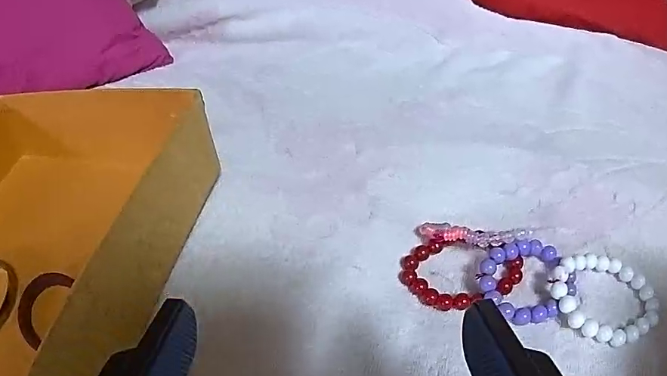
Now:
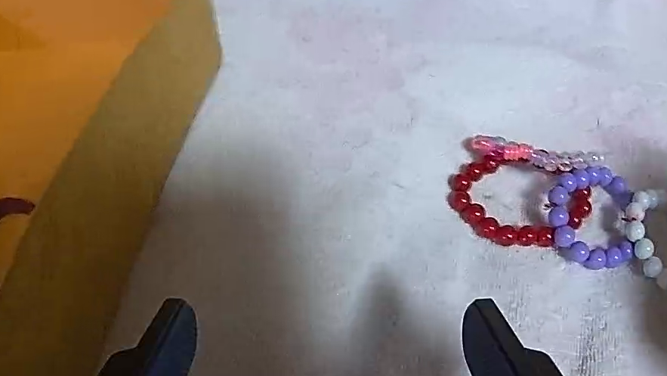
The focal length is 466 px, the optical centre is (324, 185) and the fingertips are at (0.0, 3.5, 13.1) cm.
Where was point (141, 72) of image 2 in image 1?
[155, 180]
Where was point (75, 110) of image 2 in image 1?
[105, 208]
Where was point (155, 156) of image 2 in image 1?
[165, 247]
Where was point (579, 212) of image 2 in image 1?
[510, 279]
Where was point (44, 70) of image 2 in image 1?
[76, 174]
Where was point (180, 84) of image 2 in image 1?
[186, 191]
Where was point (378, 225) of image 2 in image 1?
[338, 298]
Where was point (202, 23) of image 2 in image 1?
[202, 143]
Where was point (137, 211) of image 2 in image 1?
[152, 288]
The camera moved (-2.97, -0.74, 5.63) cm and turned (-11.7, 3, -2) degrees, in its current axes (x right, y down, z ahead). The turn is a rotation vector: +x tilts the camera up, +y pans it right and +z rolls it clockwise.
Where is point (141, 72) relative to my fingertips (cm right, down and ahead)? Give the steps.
Same point in image 1: (155, 180)
Lens distortion: too large to triangulate
Estimated depth ≈ 15.6 cm
Right of the camera ≈ -6.6 cm
Down from the camera ≈ -4.1 cm
From the fingertips = (right, down, depth) - fingertips = (-6.6, -4.1, 15.6) - (0.0, 3.5, 13.1) = (-6.6, -7.6, 2.5) cm
If I closed now, would that point be between the fingertips? no
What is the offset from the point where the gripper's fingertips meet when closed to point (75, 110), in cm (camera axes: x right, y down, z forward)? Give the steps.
Same point in image 1: (105, 208)
Lens distortion: too large to triangulate
Estimated depth ≈ 21.3 cm
Right of the camera ≈ -12.8 cm
Down from the camera ≈ -3.9 cm
From the fingertips = (right, down, depth) - fingertips = (-12.8, -3.9, 21.3) - (0.0, 3.5, 13.1) = (-12.8, -7.4, 8.2) cm
If I closed now, would that point be between the fingertips? no
